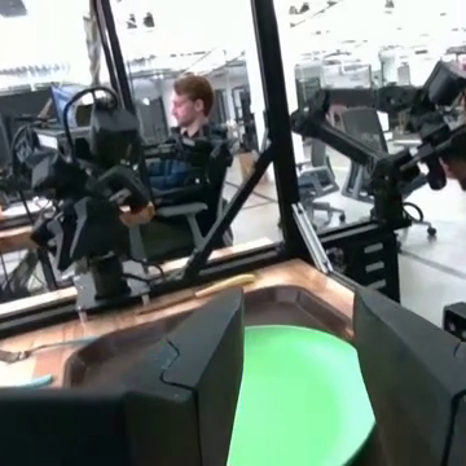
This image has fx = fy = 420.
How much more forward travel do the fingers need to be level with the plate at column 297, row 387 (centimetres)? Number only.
27.3
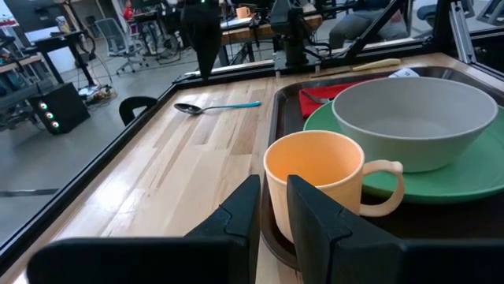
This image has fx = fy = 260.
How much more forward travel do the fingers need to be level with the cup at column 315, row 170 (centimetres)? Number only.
14.0
